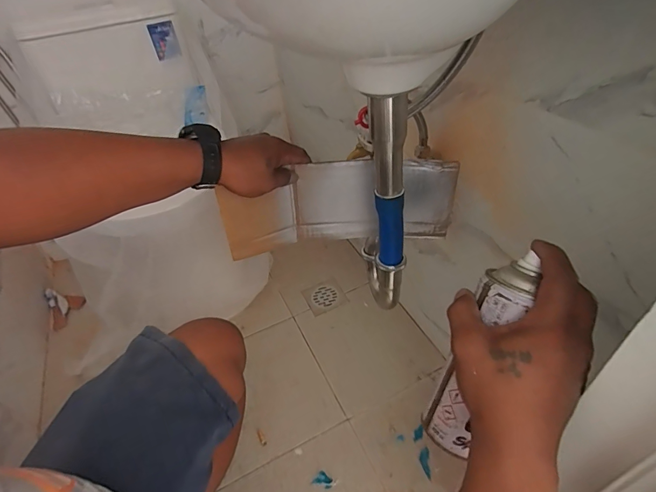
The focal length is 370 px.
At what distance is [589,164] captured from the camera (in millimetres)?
371

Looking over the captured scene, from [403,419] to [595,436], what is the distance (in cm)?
53.6

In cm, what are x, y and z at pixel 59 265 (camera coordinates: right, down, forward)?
(-87.9, 6.3, 120.9)

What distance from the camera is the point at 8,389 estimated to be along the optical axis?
2.475ft

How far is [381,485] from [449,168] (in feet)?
1.86

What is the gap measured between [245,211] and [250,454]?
20.12 inches

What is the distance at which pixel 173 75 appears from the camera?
0.91 meters

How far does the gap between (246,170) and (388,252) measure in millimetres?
211

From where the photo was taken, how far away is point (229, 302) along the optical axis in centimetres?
92.8

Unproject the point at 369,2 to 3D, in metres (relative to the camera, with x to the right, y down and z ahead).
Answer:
(0.021, -0.124, 0.187)

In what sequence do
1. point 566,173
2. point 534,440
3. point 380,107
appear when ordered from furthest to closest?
point 566,173
point 380,107
point 534,440

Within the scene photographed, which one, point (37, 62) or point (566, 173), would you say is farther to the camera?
point (37, 62)

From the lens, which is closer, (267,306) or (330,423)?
(330,423)

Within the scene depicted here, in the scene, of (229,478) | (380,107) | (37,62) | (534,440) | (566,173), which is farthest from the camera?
(37,62)

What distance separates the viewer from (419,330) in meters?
0.87

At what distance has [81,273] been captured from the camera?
82.8 cm

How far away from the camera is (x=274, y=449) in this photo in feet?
2.39

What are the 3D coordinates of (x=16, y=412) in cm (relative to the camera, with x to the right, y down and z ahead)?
(-62.8, 33.6, 74.5)

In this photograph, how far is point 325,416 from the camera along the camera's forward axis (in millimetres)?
768

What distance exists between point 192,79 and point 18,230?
711 millimetres

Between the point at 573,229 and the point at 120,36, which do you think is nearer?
the point at 573,229

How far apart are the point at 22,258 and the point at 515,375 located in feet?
4.09

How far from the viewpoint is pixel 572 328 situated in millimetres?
255
